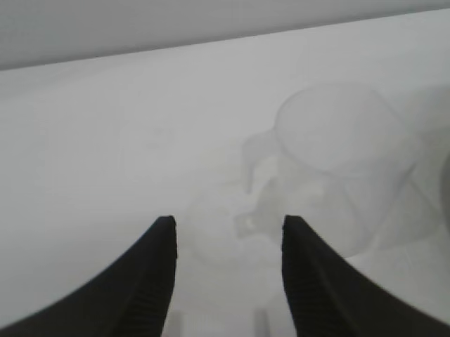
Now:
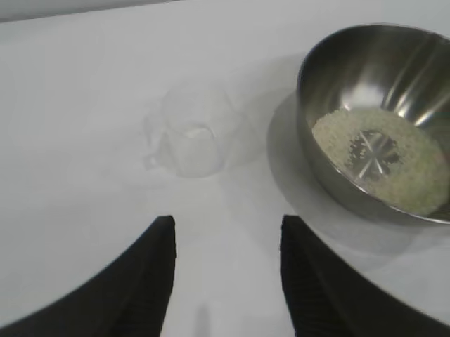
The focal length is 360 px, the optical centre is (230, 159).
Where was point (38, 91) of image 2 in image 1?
[113, 126]
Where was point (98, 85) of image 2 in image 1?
[185, 120]
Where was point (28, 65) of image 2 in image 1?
[108, 99]
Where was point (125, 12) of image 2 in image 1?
[225, 49]
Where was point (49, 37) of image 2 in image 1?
[137, 72]
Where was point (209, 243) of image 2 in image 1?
out of view
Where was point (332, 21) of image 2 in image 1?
out of view
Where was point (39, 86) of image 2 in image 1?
[116, 120]
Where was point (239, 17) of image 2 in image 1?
[368, 48]
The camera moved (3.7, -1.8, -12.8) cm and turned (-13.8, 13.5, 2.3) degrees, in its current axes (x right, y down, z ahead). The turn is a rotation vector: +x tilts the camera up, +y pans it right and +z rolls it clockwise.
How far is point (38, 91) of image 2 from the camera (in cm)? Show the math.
Match in image 1: (113, 126)
Lens distortion: small
With the camera's turn undone = (113, 126) rotated by (13.8, -13.5, -2.3) degrees = (-5, 32)
Shift in y = 32 - 91 = -59 px
Pixels from centre = 32 - 159 = -127 px
Depth = (focal length * move down - pixels from centre * move ahead) / shift = (360 * (-1.8) - (-127) * (-12.8)) / (-59) = (-648 - 1625.6) / (-59) = -2273.6 / (-59) = 38.5 cm
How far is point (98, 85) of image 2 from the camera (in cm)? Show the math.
Match in image 1: (185, 120)
Lens distortion: small
With the camera's turn undone = (185, 120) rotated by (13.8, -13.5, -2.3) degrees = (85, 26)
Shift in y = 26 - 85 = -59 px
Pixels from centre = 26 - 159 = -133 px
Depth = (focal length * move down - pixels from centre * move ahead) / shift = (360 * (-1.8) - (-133) * (-12.8)) / (-59) = (-648 - 1702.4) / (-59) = -2350.4 / (-59) = 39.8 cm
